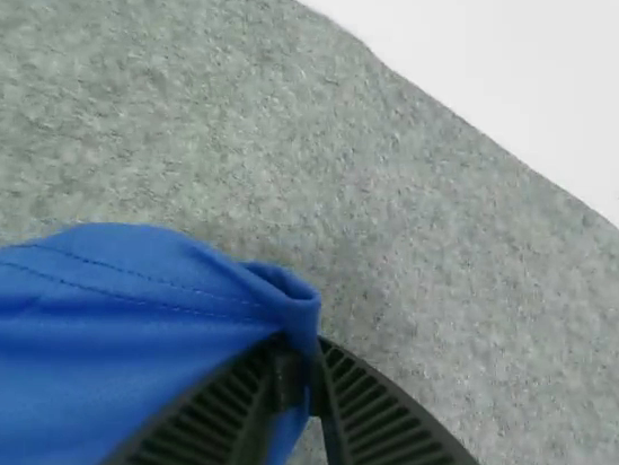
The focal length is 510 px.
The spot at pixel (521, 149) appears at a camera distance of 34.2 cm.
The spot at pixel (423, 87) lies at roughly 31.9 cm from the camera.
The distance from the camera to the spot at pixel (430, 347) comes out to 25.9 cm.
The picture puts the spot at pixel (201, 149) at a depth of 22.5 cm.
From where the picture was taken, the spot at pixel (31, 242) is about 18.2 cm away.
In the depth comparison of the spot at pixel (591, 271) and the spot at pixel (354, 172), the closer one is the spot at pixel (354, 172).
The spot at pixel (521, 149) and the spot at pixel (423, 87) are 8.4 cm apart.
